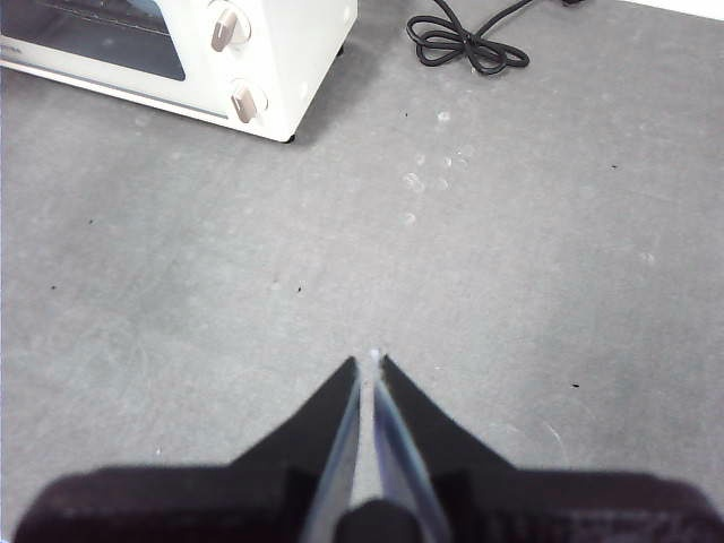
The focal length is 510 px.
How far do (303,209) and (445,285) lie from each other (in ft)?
0.51

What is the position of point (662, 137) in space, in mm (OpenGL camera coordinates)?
(311, 141, -547)

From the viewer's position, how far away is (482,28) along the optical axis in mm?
612

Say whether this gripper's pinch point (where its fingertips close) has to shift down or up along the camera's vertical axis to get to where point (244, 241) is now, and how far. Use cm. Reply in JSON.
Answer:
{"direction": "up", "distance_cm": 5.3}

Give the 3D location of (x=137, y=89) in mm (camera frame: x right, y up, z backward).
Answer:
(-235, 181, -516)

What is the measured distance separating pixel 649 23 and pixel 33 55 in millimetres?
711

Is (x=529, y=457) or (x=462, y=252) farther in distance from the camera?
(x=462, y=252)

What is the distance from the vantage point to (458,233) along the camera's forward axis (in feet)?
1.60

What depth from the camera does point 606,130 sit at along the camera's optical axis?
552 millimetres

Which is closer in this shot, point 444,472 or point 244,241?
point 444,472

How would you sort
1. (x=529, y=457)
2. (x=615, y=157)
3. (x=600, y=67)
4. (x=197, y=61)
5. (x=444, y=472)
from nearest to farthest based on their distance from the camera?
1. (x=444, y=472)
2. (x=529, y=457)
3. (x=197, y=61)
4. (x=615, y=157)
5. (x=600, y=67)

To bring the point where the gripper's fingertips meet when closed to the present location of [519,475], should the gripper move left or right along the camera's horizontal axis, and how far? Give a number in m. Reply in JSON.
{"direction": "right", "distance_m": 0.017}

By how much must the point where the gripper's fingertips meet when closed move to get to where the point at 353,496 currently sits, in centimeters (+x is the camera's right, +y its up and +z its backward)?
(-1.3, -14.1, -24.5)

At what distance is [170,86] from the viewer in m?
0.49

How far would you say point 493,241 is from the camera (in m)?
0.48

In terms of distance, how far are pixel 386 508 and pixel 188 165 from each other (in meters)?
0.50

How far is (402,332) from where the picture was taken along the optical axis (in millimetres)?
440

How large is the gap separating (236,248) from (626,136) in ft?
1.39

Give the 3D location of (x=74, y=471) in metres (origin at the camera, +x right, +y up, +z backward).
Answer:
(-0.222, -0.151, -0.382)

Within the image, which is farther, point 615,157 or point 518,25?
point 518,25

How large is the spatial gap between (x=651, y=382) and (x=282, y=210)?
0.36 meters

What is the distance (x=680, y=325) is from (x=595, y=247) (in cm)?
9.7

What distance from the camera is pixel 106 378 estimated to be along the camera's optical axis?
41.7 centimetres

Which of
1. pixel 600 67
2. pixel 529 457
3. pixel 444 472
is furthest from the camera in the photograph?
pixel 600 67

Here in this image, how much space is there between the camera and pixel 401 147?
0.54 metres

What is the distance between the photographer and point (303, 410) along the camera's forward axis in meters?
0.10

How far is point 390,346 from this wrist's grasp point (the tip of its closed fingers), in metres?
0.30
